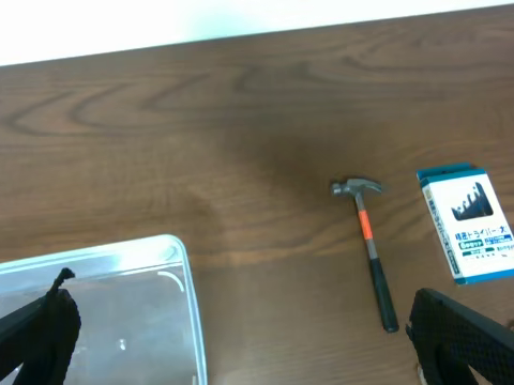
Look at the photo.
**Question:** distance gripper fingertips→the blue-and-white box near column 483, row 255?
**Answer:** I'd put it at 414 millimetres.

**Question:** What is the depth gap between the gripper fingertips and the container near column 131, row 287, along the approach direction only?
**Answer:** Estimated 254 millimetres.

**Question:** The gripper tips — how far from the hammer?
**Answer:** Estimated at 376 millimetres.

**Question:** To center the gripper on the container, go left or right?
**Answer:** My answer: left.

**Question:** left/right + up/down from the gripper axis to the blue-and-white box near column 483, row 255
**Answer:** Go 278 millimetres right and 161 millimetres down.

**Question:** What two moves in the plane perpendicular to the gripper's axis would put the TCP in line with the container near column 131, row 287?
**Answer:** Move the gripper 132 millimetres left and 203 millimetres down.

